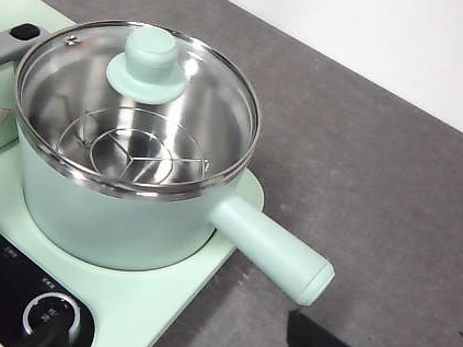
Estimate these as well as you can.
After turning this image 90 degrees to the left, is the lid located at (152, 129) in the top or bottom half?
(A) bottom (B) top
Answer: A
If this image were mirrored top-to-bottom, would the lid then be to the left or right of the pot handle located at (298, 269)?
(A) right (B) left
Answer: B
Would the pot handle survive a crop that discards everything to the left of the gripper?
(A) no (B) yes
Answer: B
